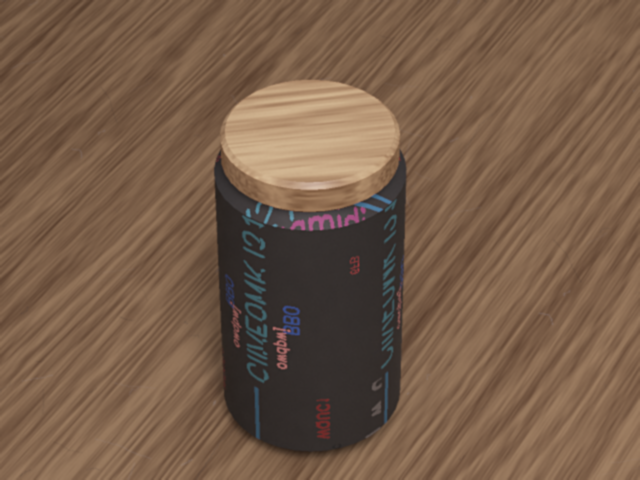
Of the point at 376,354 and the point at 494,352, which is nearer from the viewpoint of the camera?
the point at 376,354

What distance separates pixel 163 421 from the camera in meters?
0.947

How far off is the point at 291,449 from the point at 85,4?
0.373m

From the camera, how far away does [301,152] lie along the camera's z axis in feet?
2.791

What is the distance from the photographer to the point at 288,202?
84.1cm

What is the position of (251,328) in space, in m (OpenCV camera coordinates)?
(-0.028, 0.037, 0.890)

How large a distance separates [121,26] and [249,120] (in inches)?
13.14

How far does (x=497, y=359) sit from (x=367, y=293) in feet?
0.401

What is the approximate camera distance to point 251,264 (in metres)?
0.867

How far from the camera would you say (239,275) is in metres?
0.877

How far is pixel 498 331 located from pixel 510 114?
16.8cm

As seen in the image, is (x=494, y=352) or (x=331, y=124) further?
(x=494, y=352)

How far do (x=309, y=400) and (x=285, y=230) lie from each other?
0.093 m

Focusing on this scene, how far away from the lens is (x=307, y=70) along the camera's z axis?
115.1 cm

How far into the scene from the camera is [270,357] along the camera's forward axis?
894mm

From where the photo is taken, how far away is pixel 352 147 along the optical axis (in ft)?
2.799

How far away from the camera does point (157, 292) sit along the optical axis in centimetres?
101.3

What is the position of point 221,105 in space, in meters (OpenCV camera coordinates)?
(-0.052, -0.071, 1.127)

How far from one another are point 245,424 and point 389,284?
0.098 metres

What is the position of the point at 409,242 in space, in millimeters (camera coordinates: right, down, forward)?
(43, 1, 1041)
